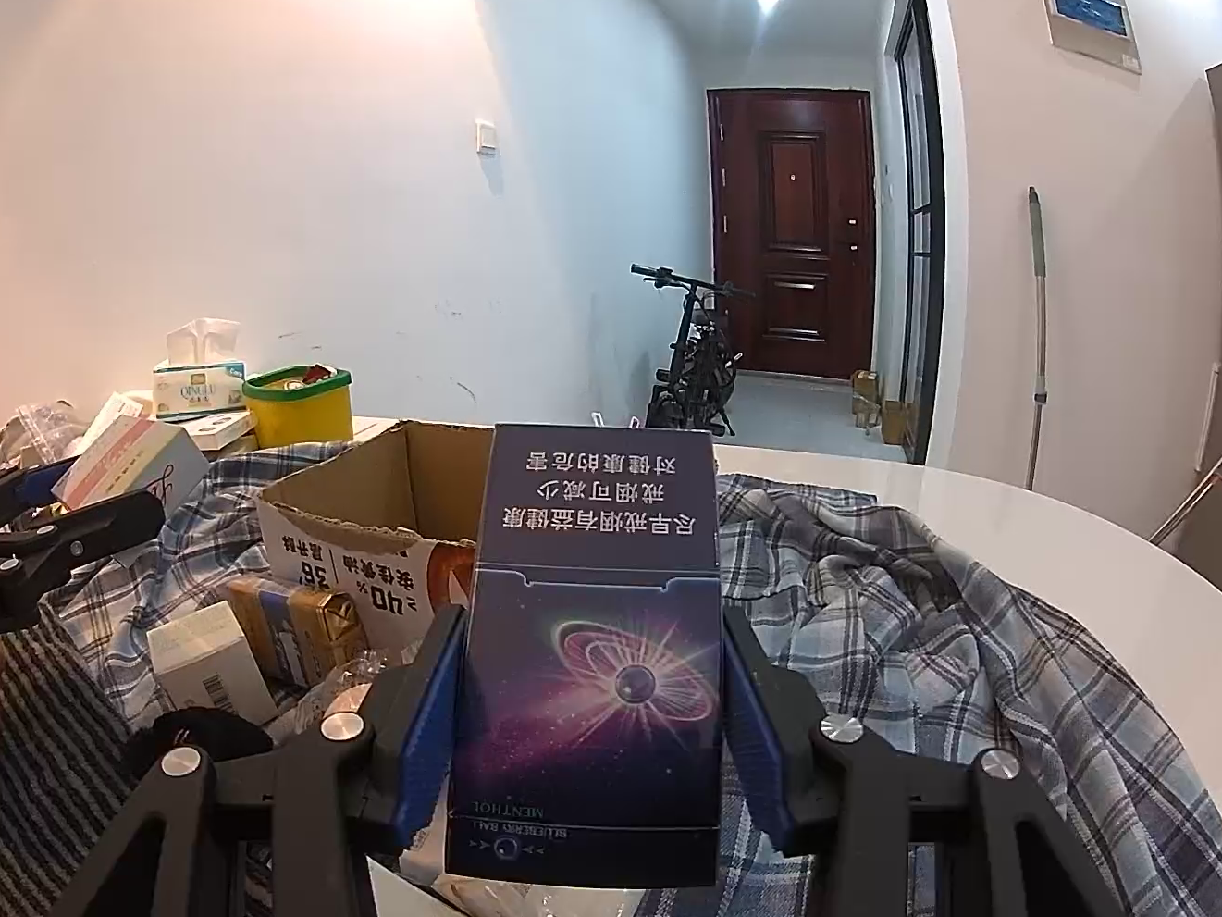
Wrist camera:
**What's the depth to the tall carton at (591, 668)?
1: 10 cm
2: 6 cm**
1

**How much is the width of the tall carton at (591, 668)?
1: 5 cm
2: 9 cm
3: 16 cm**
1

